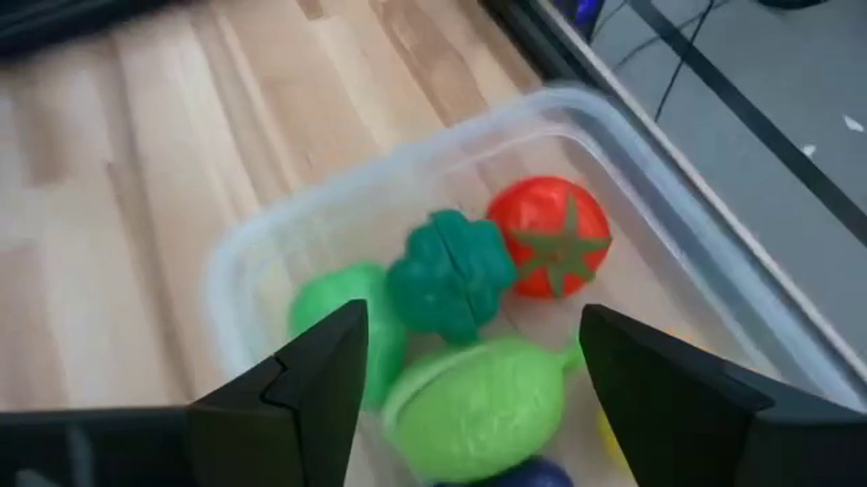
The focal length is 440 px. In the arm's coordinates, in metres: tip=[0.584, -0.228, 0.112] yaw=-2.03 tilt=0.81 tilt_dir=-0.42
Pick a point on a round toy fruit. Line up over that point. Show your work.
Round toy fruit: pixel (474, 405)
Where the gripper would land: (464, 365)
Gap right in the picture: about 0.003 m
Gap up in the picture: about -0.014 m
Picture right, in the arm's axes = (cos(yaw), sin(yaw)) = (cos(-2.03), sin(-2.03)) = (-0.443, -0.896)
Picture up, in the arm's axes = (-sin(yaw), cos(yaw)) = (0.896, -0.443)
Move = gap right * picture right + gap up * picture up = 0.003 * (-0.443, -0.896) + (-0.014) * (0.896, -0.443) = (-0.014, 0.004) m
Goal = tip + move = (0.584, -0.228) + (-0.014, 0.004) = (0.570, -0.224) m
Distance to move = sqrt((-0.014)^2 + 0.004^2) = 0.015 m
Lined up before moving (within 0.02 m)? 0.015 < 0.02, so yes
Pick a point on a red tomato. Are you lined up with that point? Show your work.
Red tomato: pixel (546, 214)
Where the gripper would land: (464, 365)
Gap right in the picture: about 0.034 m
Gap up in the picture: about 0.058 m
Picture right, in the arm's axes = (cos(yaw), sin(yaw)) = (cos(-2.03), sin(-2.03)) = (-0.443, -0.896)
Picture up, in the arm's axes = (-sin(yaw), cos(yaw)) = (0.896, -0.443)
Move = gap right * picture right + gap up * picture up = 0.034 * (-0.443, -0.896) + 0.058 * (0.896, -0.443) = (0.037, -0.056) m
Goal = tip + move = (0.584, -0.228) + (0.037, -0.056) = (0.621, -0.284) m
Distance to move = sqrt(0.037^2 + (-0.056)^2) = 0.067 m
Lined up (within 0.02 m)? 0.067 >= 0.02, so no
